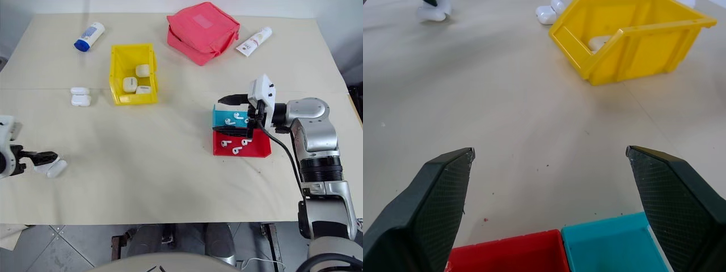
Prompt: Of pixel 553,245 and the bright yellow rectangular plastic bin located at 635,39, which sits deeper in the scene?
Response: bright yellow rectangular plastic bin located at 635,39

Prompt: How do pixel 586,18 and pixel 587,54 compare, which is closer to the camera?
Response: pixel 587,54

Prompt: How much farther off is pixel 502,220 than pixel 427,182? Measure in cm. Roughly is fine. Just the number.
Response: 11

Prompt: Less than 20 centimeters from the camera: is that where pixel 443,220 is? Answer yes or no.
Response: yes

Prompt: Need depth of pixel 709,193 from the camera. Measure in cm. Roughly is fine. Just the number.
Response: 6

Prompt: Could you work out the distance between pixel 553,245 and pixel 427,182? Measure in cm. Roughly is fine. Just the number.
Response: 10

